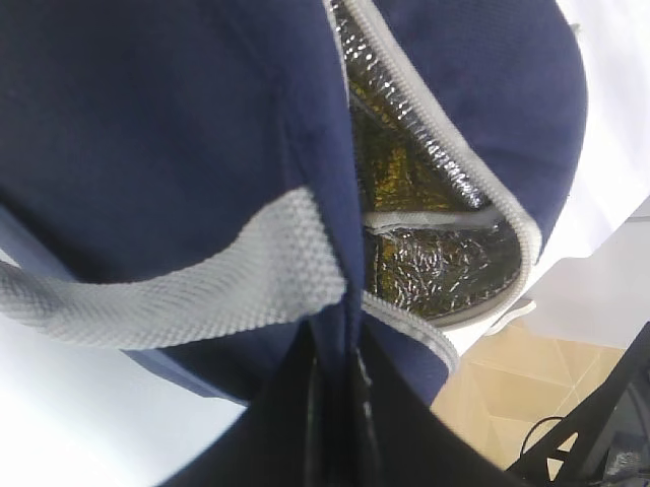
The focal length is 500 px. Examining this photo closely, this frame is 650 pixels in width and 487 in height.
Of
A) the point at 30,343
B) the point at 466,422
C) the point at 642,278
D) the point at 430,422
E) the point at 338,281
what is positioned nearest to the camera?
the point at 430,422

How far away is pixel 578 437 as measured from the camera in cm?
56.9

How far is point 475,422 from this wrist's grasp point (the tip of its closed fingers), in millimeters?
1526

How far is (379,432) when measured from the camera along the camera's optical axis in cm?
7.3

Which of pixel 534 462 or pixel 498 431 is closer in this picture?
pixel 534 462

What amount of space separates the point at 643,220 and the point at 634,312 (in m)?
0.300

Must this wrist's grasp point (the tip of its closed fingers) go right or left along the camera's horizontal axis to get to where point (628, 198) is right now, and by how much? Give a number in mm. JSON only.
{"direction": "right", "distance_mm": 334}

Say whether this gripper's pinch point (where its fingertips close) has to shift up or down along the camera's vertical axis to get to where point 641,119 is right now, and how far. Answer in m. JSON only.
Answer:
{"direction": "up", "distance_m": 0.156}

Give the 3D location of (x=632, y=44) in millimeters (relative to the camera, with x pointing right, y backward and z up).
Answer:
(350, -574, 208)

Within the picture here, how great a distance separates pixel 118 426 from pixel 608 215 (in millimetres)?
506

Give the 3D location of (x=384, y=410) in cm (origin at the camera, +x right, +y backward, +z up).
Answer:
(0.9, -7.9, -2.9)

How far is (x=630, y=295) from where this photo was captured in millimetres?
1136

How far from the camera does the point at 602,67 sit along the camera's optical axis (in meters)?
0.535

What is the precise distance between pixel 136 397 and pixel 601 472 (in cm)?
53.2

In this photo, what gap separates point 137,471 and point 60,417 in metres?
0.050

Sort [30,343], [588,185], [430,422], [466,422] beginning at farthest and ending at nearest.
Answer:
[466,422]
[588,185]
[30,343]
[430,422]

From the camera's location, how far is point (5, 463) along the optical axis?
23.2 cm

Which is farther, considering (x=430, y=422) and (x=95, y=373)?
(x=95, y=373)

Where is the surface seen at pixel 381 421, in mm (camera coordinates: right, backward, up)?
(8, -76, -30)

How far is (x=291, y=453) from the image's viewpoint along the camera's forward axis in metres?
0.068

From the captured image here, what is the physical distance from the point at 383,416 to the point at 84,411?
0.226 metres

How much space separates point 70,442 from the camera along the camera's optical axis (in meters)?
0.248

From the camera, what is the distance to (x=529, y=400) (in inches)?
63.45

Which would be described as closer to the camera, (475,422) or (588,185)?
(588,185)

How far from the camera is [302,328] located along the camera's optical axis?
4.36 inches

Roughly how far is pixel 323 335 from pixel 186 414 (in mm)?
213

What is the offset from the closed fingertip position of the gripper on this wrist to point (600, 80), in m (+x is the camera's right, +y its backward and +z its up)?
(0.288, -0.411, 0.186)
